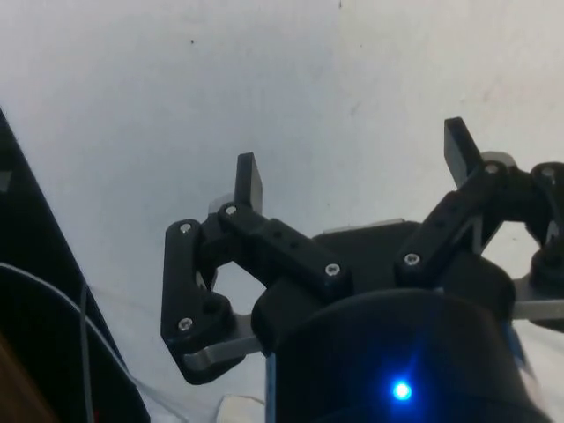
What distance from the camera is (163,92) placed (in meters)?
0.438

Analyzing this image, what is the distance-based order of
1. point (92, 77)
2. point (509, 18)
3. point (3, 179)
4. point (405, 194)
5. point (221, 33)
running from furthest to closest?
point (3, 179) > point (405, 194) > point (92, 77) > point (221, 33) > point (509, 18)

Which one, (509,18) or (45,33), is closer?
(509,18)

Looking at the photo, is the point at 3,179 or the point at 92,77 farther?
the point at 3,179

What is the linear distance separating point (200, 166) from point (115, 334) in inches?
12.09

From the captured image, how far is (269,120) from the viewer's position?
1.458ft

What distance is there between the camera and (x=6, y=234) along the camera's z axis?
0.604 m

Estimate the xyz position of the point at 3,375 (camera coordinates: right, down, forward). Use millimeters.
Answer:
(-424, 235, 820)

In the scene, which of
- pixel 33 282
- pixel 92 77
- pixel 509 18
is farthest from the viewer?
pixel 33 282

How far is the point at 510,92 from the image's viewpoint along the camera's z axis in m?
0.406

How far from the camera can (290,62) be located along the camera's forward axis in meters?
0.408

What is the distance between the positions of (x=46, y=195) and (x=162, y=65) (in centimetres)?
20.1

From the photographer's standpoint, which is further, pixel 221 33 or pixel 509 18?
pixel 221 33

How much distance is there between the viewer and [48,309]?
2.534ft

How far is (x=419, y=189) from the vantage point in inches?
18.71

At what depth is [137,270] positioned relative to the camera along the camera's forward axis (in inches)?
23.32

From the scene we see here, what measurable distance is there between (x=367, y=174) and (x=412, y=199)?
0.051 m

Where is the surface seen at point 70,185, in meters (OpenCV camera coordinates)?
(-0.205, -0.034, 0.518)

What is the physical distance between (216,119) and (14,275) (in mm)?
446

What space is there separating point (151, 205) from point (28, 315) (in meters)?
0.390

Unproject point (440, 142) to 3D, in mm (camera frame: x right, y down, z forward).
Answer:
(128, -65, 441)

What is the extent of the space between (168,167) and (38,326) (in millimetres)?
456

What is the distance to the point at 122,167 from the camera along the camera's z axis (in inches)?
19.56
